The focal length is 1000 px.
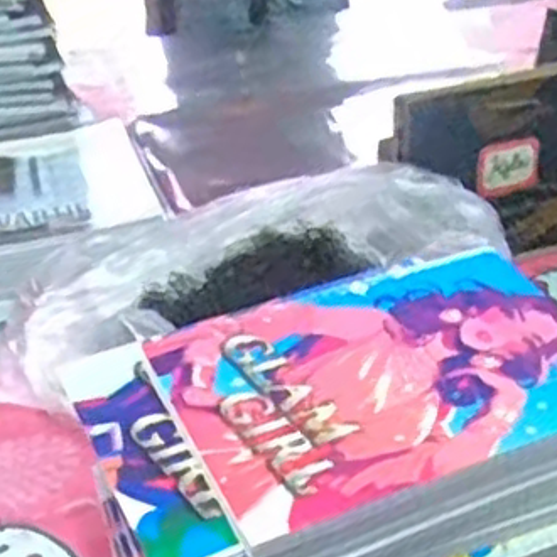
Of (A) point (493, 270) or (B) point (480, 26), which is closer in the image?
(A) point (493, 270)

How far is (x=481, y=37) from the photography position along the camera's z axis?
1.28 metres

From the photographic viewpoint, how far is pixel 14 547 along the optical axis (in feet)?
1.79

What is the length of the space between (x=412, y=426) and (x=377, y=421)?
1.6 cm

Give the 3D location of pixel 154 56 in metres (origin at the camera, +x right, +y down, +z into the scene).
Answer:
(-0.180, -0.324, 1.506)

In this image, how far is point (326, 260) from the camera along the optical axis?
0.70 metres

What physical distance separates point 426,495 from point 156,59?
3.958 ft

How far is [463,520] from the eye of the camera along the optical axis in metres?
0.42

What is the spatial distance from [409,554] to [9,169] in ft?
1.88

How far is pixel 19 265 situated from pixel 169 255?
0.364 feet

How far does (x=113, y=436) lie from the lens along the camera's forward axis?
0.44 m

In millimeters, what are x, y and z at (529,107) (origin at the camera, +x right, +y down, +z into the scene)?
(201, -137, 801)

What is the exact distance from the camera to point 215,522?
39.0 cm

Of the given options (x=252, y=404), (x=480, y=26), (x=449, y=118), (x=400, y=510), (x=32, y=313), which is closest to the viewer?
(x=400, y=510)

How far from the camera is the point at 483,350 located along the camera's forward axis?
470mm

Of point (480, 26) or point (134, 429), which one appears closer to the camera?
point (134, 429)

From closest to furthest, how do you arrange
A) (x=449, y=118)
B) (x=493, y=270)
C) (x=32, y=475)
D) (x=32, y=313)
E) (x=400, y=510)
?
1. (x=400, y=510)
2. (x=493, y=270)
3. (x=32, y=475)
4. (x=32, y=313)
5. (x=449, y=118)

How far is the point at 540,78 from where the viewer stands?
2.588 feet

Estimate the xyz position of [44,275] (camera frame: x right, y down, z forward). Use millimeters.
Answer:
(-164, -1, 716)

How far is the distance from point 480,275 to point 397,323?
0.06 m

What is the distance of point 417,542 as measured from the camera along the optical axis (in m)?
0.42

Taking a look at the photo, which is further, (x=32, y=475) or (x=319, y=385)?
(x=32, y=475)

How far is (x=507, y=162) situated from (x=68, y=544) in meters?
0.47
